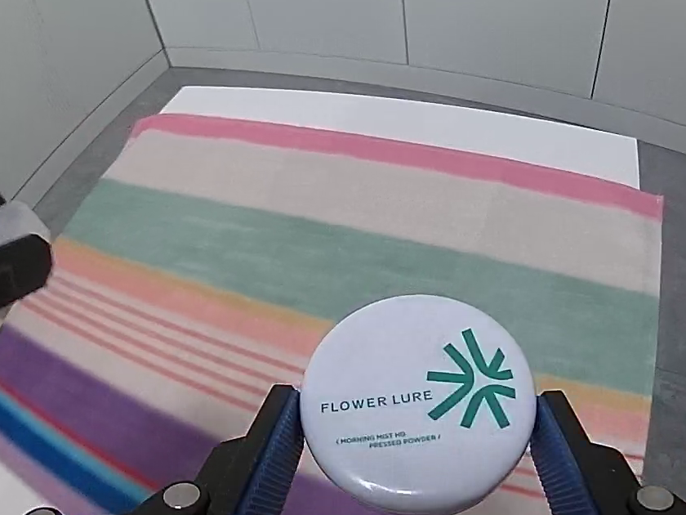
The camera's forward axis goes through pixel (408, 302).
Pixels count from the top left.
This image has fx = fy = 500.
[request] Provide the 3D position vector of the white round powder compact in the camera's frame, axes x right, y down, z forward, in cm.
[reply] (0.1, 2.8, 11.2)
